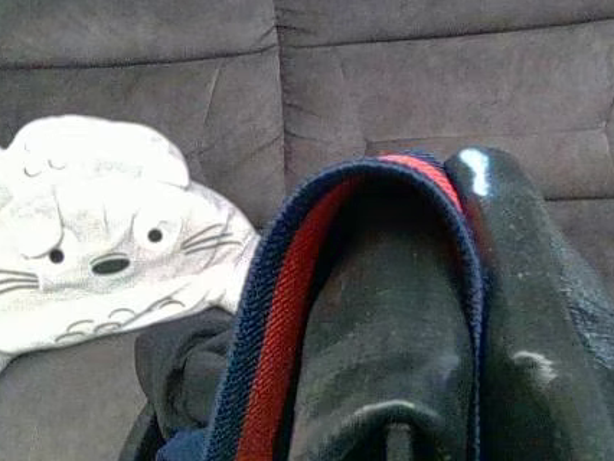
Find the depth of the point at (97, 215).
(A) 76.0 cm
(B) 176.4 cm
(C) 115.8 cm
(A) 76.0 cm
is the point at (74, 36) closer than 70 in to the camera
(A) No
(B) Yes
(B) Yes
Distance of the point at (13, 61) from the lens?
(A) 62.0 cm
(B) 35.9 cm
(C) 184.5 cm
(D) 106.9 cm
(D) 106.9 cm
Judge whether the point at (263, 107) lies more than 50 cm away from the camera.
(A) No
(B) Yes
(B) Yes
